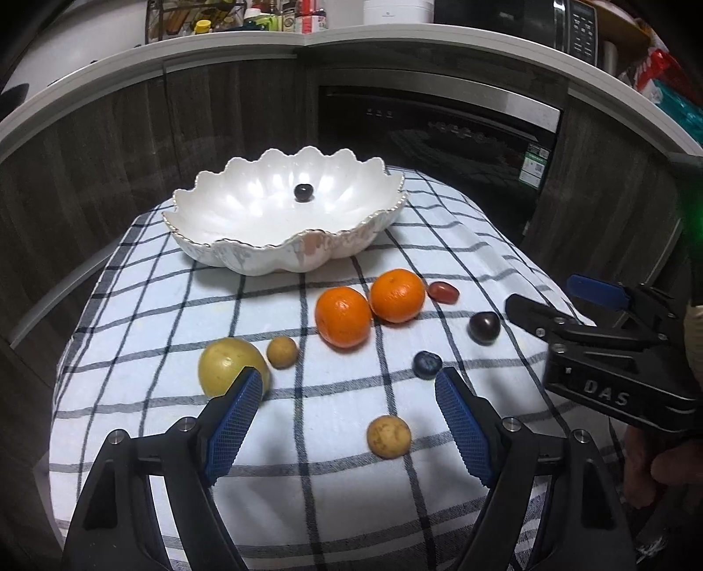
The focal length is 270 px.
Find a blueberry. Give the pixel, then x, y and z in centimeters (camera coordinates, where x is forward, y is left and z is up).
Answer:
(427, 364), at (18.2, -5.6, -4.7)

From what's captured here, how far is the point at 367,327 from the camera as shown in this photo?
0.636ft

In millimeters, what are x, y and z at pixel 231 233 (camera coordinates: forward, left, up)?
(311, 147, 82)

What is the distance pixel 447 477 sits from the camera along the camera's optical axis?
0.434 feet

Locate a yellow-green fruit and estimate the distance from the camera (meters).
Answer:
[229,364], 0.145 meters

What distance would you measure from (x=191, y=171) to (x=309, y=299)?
49.7 cm

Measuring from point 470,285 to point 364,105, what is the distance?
1.768 feet

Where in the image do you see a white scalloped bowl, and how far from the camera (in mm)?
(229, 206), 344 mm

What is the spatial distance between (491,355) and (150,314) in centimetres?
32.1

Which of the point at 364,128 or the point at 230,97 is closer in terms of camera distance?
the point at 230,97

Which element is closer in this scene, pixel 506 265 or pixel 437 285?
pixel 437 285

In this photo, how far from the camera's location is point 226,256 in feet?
0.652

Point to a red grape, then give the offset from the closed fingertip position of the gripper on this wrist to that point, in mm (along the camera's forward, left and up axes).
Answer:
(443,291), offset (108, -87, 41)

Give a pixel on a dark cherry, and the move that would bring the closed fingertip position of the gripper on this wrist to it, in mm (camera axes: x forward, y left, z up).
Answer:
(483,327), offset (70, -111, 11)

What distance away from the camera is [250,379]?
4.04 inches

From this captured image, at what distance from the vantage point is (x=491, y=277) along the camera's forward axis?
0.268 metres

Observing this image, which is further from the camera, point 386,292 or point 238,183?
point 238,183

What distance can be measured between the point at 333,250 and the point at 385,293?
2.34 inches

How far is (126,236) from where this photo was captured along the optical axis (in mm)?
306

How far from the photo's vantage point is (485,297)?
0.247 m

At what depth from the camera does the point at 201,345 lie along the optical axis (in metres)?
0.201

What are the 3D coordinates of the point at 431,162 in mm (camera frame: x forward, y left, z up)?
(532, -187, 306)

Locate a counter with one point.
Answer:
(307, 39)
